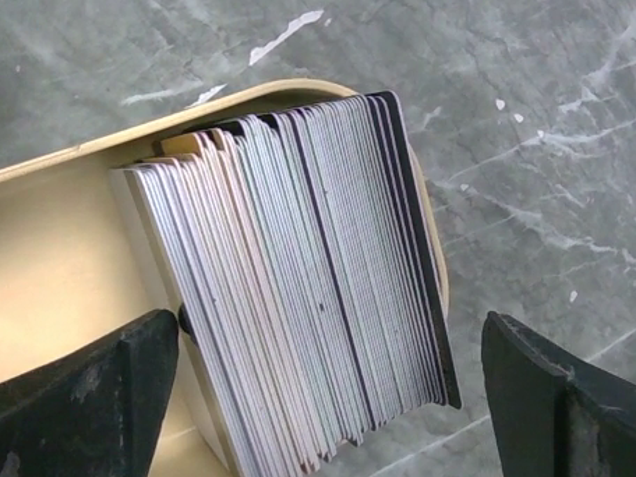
### Estimate, in the real 3D scene, the distance from the surface at 332,346 to the surface at 254,448. Report lengths in cm. Roughly is fine. Just the number.
3

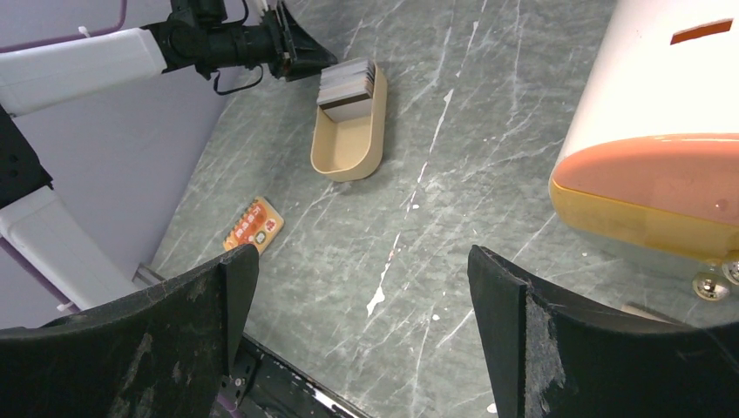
### Estimate, in the real 3D scene, the distance from the surface at 162,150 to the surface at 425,379. Report lengths in cm. Roughly is fine. Just the number.
64

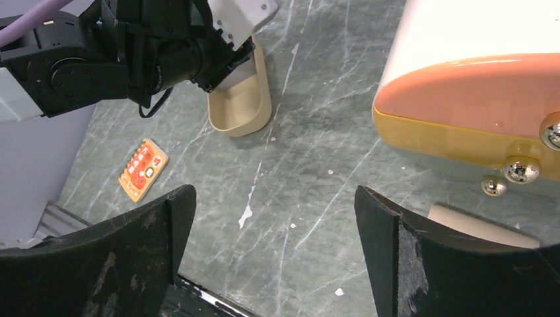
### Estimate, in the real 3D scene, the distance from the surface at 121,35 to the surface at 524,101. Report lengths in cm. Roughly is fine. Just the number.
29

